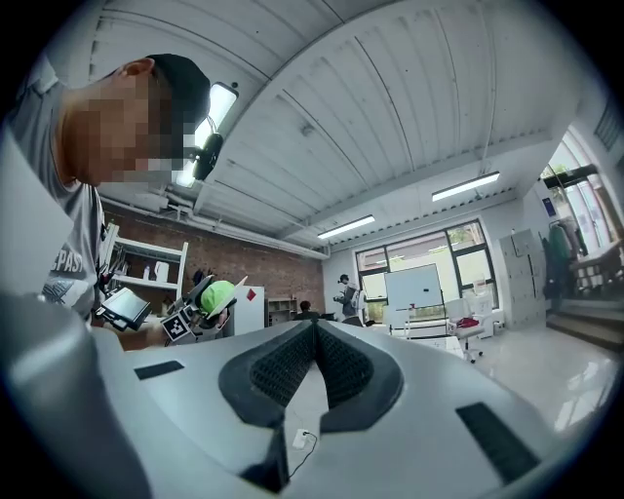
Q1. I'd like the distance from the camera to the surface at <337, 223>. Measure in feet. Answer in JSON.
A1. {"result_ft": 10.9}

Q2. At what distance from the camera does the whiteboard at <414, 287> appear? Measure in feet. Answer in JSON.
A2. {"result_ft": 9.3}

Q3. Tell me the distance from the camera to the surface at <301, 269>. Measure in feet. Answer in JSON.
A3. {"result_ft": 13.8}

